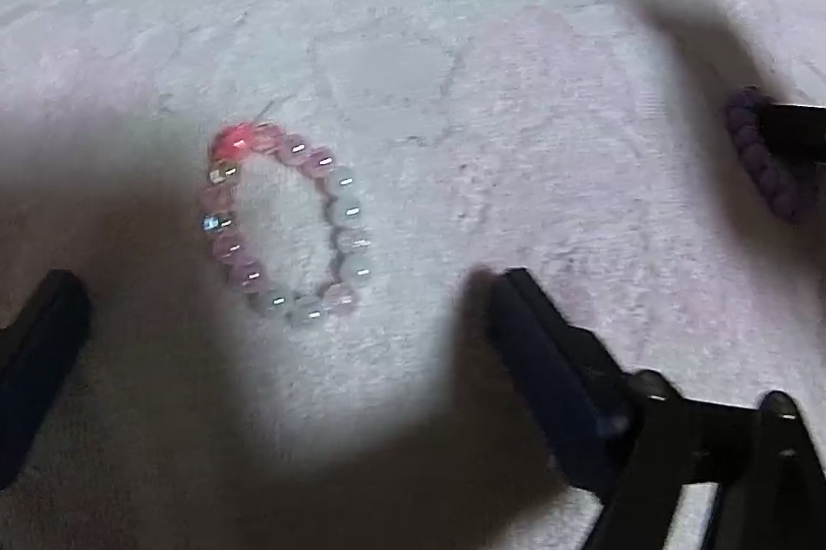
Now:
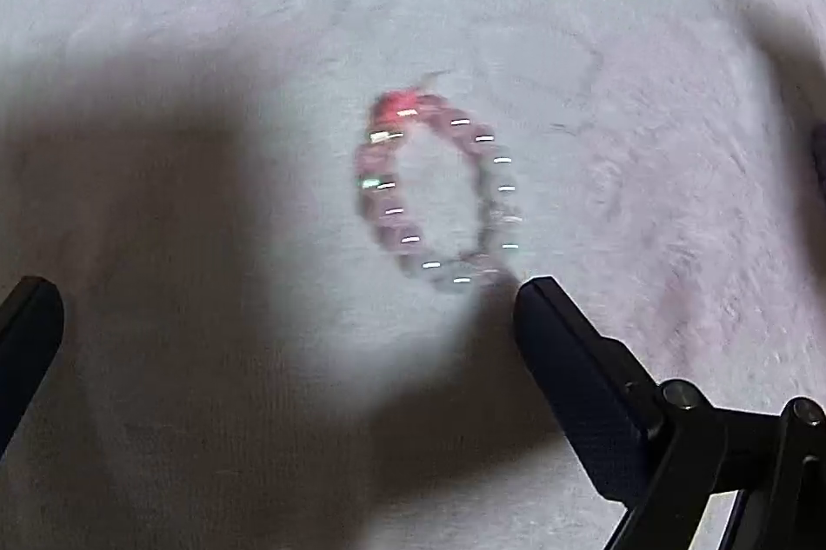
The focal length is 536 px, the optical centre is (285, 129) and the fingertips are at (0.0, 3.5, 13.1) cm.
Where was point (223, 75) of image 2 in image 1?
[66, 121]
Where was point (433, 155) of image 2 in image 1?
[272, 185]
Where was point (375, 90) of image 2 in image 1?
[213, 123]
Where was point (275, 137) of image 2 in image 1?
[113, 180]
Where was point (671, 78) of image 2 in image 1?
[546, 72]
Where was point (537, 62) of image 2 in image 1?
[387, 74]
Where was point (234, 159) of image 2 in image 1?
[76, 205]
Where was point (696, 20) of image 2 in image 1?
[574, 9]
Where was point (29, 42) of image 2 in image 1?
out of view
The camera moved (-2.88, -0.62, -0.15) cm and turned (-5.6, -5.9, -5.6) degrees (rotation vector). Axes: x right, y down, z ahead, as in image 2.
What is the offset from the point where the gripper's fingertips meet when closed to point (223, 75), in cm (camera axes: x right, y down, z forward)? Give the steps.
In image 1: (66, 121)
Lens distortion: too large to triangulate
Estimated depth ≈ 15.2 cm
Right of the camera = (x − centre x) × depth / focal length = (223 − 285) × 15.2 / 536 = -1.8 cm
Down from the camera = (y − centre y) × depth / focal length = (75 − 129) × 15.2 / 536 = -1.5 cm
From the fingertips = (right, down, depth) − fingertips = (-1.8, -1.5, 15.2) − (0.0, 3.5, 13.1) = (-1.8, -5.0, 2.1) cm
Between the fingers? no
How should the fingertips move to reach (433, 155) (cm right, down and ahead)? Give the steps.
In image 1: (272, 185)
Lens distortion: small
With the camera's turn undone = (272, 185) rotated by (5.6, 5.9, 5.6) degrees = (324, 134)
Parallax in x = 324 − 433 = -109 px
Pixels from centre = 324 − 285 = 39 px
Depth = (focal length × move right − pixels from centre × move ahead) / parallax = (536 × (-2.88) − 39 × (-0.15)) / (-109) = (-1543.68 − (-5.85)) / (-109) = -1537.83 / (-109) = 14.1 cm
Right of the camera = (x − centre x) × depth / focal length = (433 − 285) × 14.1 / 536 = 3.9 cm
Down from the camera = (y − centre y) × depth / focal length = (155 − 129) × 14.1 / 536 = 0.7 cm
From the fingertips = (right, down, depth) − fingertips = (3.9, 0.7, 14.1) − (0.0, 3.5, 13.1) = (3.9, -2.8, 1.0) cm
Between the fingers? no
